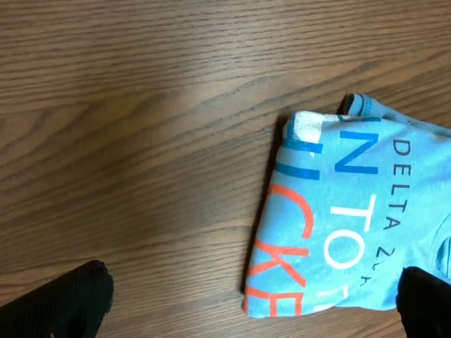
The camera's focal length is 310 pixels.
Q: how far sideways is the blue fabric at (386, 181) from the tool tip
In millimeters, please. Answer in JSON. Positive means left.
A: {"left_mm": -103}
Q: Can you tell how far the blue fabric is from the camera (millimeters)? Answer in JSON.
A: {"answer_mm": 236}
